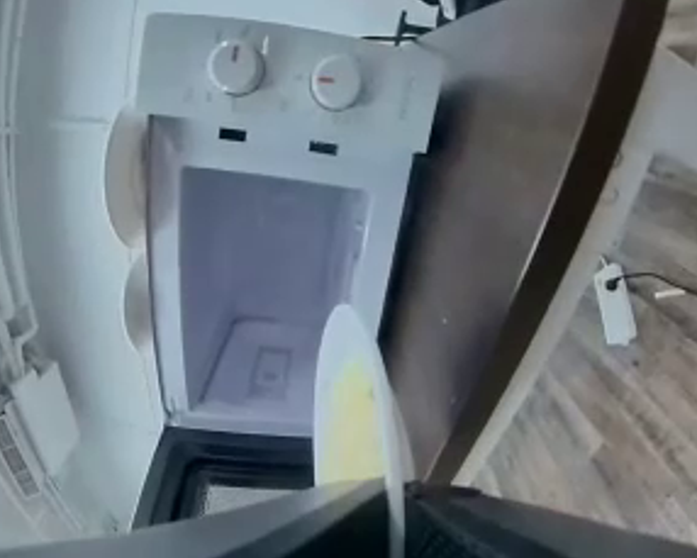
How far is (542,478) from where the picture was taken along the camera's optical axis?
1044 millimetres

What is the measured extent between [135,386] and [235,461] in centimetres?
299.9

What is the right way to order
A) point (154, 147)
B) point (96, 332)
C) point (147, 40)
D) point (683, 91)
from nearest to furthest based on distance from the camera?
point (683, 91), point (147, 40), point (154, 147), point (96, 332)

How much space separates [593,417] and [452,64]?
3.376 feet

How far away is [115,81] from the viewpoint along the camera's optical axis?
6.376 feet

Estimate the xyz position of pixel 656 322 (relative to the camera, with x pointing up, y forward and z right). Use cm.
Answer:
(-10.1, 71.8, 75.4)

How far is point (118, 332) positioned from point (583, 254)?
3.10 m

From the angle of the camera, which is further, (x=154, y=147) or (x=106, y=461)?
(x=106, y=461)

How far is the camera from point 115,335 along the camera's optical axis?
8.558 feet

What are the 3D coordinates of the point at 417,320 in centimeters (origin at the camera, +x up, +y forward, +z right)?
(-3.5, 30.7, 5.9)

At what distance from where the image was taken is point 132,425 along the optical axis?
2952mm

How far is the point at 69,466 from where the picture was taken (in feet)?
10.13

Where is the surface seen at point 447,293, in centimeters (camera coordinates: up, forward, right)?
(-1.0, 25.3, 6.9)

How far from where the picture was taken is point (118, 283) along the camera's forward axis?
2455mm

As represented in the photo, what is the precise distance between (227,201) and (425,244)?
1.172 ft

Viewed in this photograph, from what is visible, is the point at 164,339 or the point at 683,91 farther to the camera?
the point at 164,339

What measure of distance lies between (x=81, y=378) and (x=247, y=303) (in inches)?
120.82

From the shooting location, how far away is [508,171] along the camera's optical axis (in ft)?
0.60

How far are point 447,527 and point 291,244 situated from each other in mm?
552

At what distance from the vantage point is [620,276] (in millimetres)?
840

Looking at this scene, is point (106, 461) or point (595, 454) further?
point (106, 461)

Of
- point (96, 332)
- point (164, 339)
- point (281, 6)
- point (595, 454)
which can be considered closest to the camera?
point (164, 339)

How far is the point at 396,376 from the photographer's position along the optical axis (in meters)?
0.35
